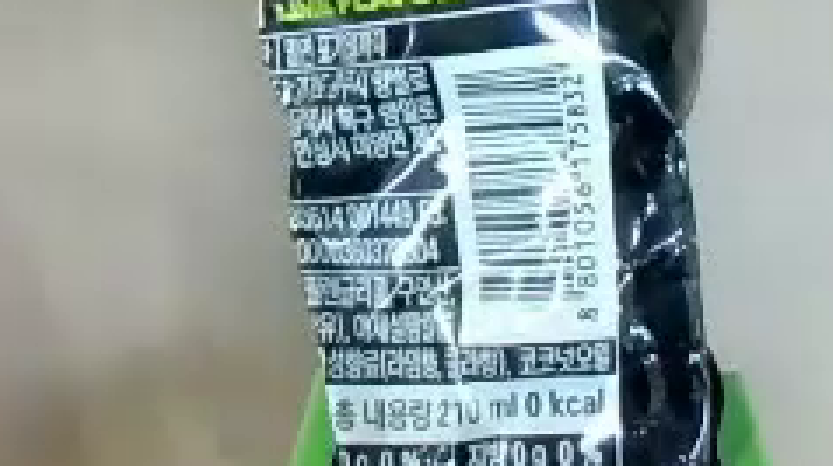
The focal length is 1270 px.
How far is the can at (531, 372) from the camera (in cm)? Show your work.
Actual span ≈ 4.2 cm
Opposite edges: (323, 379), (715, 367)
Apparent span = √((715 − 323)² + (379 − 367)²) = 392 px
Distance = focal length × actual span / apparent span = 1270 × 4.2 / 392 = 13.6 cm
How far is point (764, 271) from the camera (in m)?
0.196
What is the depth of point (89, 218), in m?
0.191
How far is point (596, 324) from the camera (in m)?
0.127
